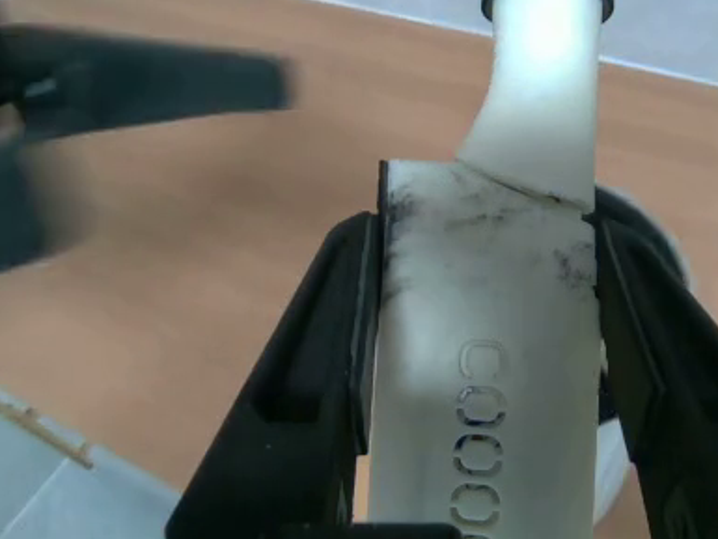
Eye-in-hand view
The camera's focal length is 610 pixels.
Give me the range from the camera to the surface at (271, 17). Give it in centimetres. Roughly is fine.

85 cm

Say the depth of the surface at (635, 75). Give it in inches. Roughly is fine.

25 in

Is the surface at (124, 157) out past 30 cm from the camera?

yes

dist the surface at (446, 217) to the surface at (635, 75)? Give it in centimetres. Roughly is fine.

61 cm

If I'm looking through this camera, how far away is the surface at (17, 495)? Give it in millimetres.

1211 mm

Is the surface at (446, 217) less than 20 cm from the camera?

yes

